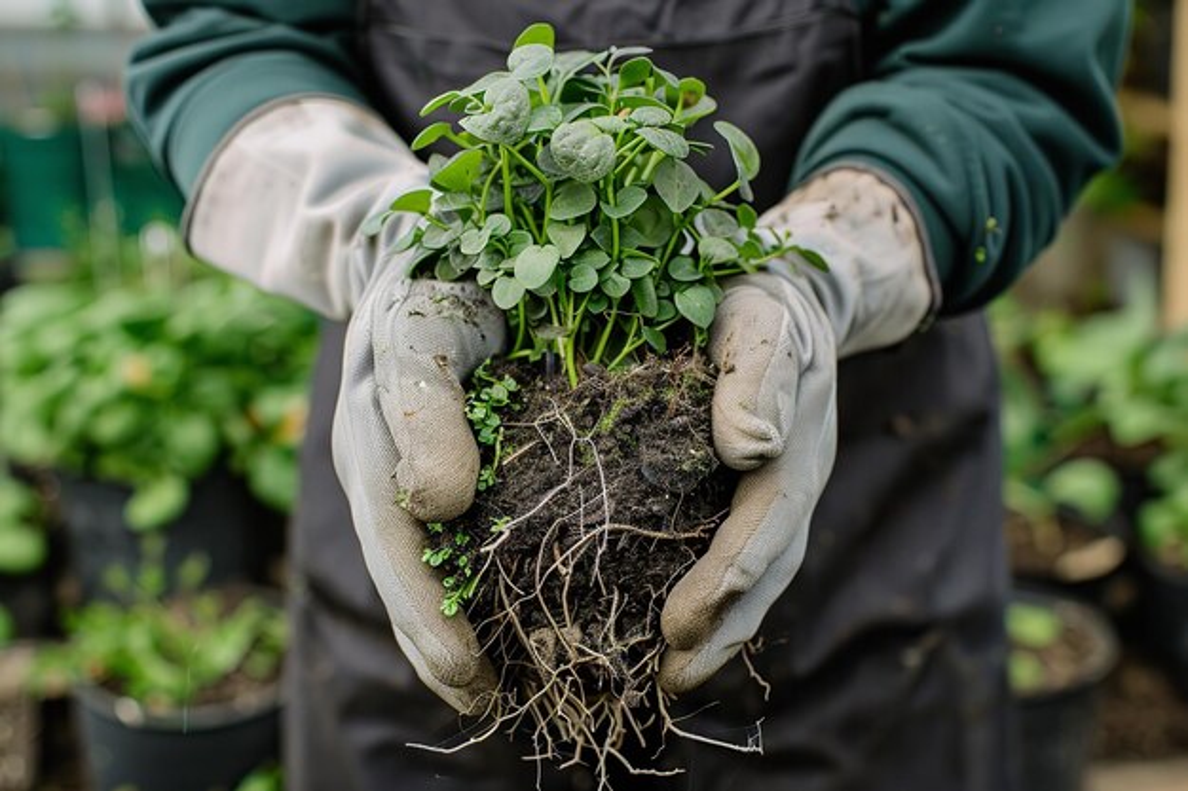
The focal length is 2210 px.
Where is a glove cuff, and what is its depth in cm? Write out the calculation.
Position in the image: (302, 200)
Endpoints: (207, 260), (399, 139)
Size in pixels = sqrt((399 - 207)^2 + (260 - 139)^2) = 227 px
Real size ≈ 10.2 cm
Depth = focal length * real size / size in pixels = 2210 * 10.2 / 227 = 99.3 cm
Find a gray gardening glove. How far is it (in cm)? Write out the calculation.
Position in the image: (386, 353)
Endpoints: (289, 103), (477, 712)
Size in pixels = sqrt((477 - 289)^2 + (712 - 103)^2) = 637 px
Real size ≈ 24.9 cm
Depth = focal length * real size / size in pixels = 2210 * 24.9 / 637 = 86.4 cm
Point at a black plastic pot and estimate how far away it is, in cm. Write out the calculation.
Position in the image: (186, 537)
Endpoints: (67, 530), (260, 532)
Size in pixels = sqrt((260 - 67)^2 + (532 - 530)^2) = 193 px
Real size ≈ 14.8 cm
Depth = focal length * real size / size in pixels = 2210 * 14.8 / 193 = 169.5 cm
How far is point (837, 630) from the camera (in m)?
1.061
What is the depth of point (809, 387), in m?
0.878
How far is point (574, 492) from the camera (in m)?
0.841
